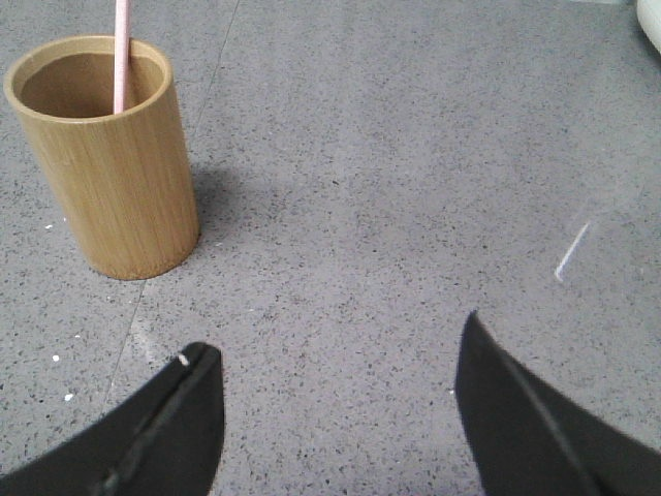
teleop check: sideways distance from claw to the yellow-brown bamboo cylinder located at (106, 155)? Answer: left 0.115 m
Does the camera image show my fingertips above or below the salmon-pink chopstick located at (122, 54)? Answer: below
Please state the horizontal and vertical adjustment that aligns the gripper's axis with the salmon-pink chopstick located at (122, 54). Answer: left 0.119 m, up 0.065 m
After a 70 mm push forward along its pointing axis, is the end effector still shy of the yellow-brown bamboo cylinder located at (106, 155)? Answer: yes
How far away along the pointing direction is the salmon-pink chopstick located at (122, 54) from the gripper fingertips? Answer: 0.205 m
